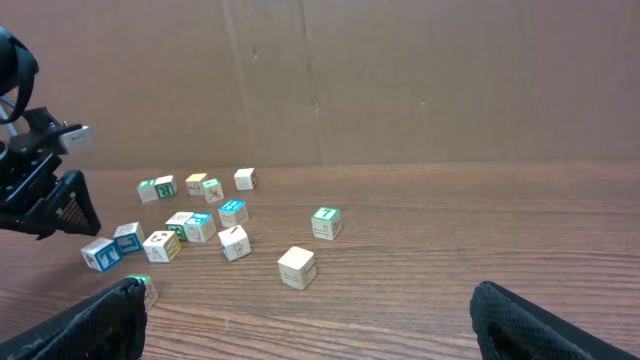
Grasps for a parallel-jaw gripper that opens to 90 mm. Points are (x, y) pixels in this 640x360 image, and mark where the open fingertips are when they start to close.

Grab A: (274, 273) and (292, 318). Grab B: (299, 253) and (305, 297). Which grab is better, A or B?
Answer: B

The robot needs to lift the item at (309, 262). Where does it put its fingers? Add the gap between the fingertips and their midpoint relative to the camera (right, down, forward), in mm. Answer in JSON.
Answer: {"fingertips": [[276, 267], [323, 281]], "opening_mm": 61, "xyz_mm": [-20, 107, 363]}

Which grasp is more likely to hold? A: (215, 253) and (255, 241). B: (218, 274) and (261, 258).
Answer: A

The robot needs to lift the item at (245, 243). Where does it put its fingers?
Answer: [[215, 257], [255, 241]]

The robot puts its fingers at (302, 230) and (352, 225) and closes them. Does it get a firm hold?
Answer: Yes

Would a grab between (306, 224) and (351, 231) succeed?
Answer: Yes

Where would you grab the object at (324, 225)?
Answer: [[310, 225], [345, 232]]

